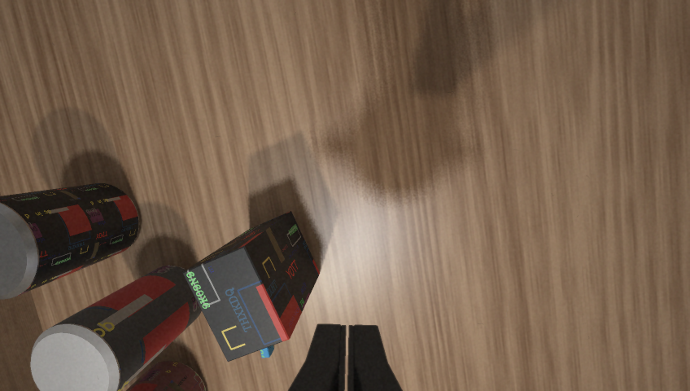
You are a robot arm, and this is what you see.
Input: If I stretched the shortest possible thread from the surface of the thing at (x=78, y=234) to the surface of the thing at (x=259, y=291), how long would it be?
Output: ~11 centimeters
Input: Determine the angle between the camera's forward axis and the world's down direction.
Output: ~10°
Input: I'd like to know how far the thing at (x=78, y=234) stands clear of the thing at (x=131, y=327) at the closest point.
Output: ~3 centimeters
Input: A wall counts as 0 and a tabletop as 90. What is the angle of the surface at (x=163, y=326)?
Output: ~0°
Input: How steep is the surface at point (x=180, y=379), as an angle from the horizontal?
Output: ~90°
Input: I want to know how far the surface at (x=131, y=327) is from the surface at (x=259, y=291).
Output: ~12 centimeters
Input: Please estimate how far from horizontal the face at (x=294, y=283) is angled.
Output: ~90°
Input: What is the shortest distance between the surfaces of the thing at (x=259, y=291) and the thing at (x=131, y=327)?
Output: ~7 centimeters
